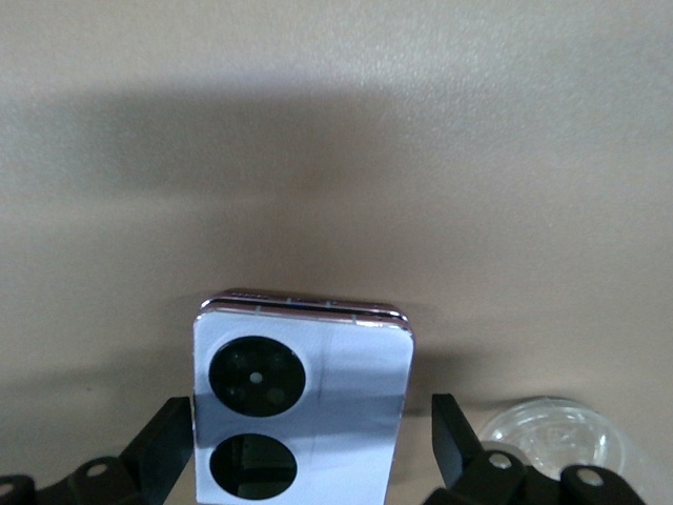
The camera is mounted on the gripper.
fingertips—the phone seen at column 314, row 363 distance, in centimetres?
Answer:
3.6 centimetres
